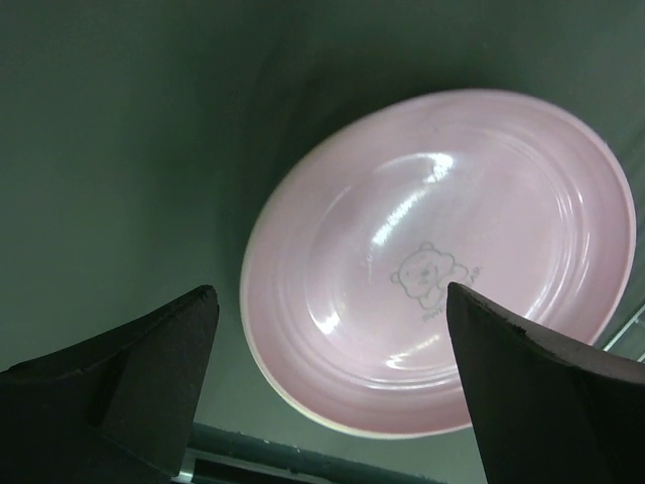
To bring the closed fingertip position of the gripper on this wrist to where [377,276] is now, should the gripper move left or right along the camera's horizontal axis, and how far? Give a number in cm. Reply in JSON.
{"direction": "right", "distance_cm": 2.6}

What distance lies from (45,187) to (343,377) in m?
0.19

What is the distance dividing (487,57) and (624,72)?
0.280 feet

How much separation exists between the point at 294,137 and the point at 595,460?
17.7 cm

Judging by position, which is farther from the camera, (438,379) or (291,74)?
(438,379)

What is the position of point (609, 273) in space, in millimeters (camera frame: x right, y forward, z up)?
(150, 207, -17)

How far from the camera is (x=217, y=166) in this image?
20.3 centimetres

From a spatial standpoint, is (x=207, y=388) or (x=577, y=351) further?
(x=207, y=388)

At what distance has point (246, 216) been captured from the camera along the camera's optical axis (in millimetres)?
214

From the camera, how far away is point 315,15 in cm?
18.8

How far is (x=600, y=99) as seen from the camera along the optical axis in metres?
0.22

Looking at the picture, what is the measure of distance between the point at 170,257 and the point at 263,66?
0.11 meters

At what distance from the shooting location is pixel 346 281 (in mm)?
213

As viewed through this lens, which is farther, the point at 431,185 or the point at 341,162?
the point at 431,185

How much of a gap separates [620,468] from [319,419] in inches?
7.17

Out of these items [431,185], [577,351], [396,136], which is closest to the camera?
[577,351]

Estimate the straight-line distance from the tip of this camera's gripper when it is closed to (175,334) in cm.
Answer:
5.9

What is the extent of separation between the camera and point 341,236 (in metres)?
0.20

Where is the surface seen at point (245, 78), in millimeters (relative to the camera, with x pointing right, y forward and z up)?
(-40, 192, 81)

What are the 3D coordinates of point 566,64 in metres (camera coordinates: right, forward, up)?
(0.132, 0.215, 0.099)

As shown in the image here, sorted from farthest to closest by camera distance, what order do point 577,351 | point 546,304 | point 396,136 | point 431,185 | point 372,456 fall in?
point 372,456 → point 546,304 → point 431,185 → point 396,136 → point 577,351

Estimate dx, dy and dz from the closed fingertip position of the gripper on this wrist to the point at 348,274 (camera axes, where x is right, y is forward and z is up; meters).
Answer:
(0.010, 0.063, 0.002)

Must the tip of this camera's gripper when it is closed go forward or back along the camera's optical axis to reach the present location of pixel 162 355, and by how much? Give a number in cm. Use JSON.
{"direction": "back", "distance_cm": 4.7}

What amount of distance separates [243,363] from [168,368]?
0.14 metres

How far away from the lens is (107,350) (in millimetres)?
86

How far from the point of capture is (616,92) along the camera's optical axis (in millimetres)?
224

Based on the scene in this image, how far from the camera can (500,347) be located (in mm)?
100
